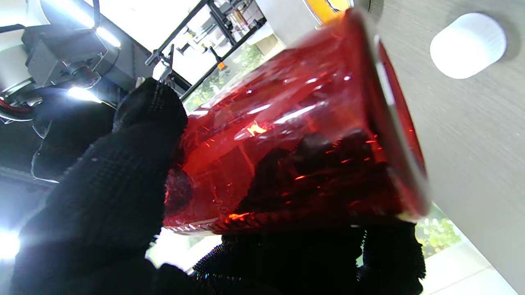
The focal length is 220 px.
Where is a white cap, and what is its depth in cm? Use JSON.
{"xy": [467, 45], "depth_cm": 11.8}
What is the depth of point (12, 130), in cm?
214.4
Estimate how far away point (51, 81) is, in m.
0.15
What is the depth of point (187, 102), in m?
1.04
